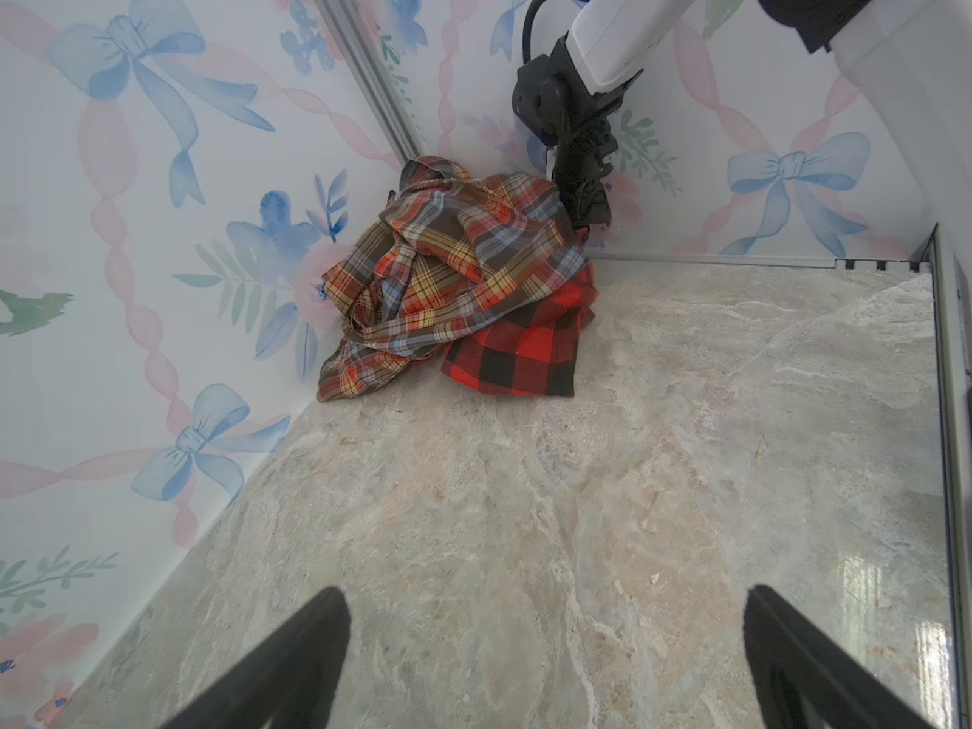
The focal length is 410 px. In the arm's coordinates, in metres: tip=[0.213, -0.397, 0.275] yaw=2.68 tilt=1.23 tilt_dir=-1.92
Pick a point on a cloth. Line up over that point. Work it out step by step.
Cloth: pixel (468, 249)
Spot straight below the gripper: (662, 719)
Offset right in the image ≈ -0.116 m
Offset up in the image ≈ 0.363 m
Image right, in the arm's axes = (cos(yaw), sin(yaw)) = (cos(2.68), sin(2.68)) = (-0.895, 0.445)
Image up, in the arm's axes = (-sin(yaw), cos(yaw)) = (-0.445, -0.895)
Move = offset right × image right + offset up × image up = -0.116 × (-0.895, 0.445) + 0.363 × (-0.445, -0.895) = (-0.058, -0.377) m
Target = tip + move = (0.213, -0.397) + (-0.058, -0.377) = (0.155, -0.774) m
Distance to move = √((-0.058)² + (-0.377)²) = 0.381 m
Lined up before moving (within 0.02 m)? 0.381 ≥ 0.02, so no
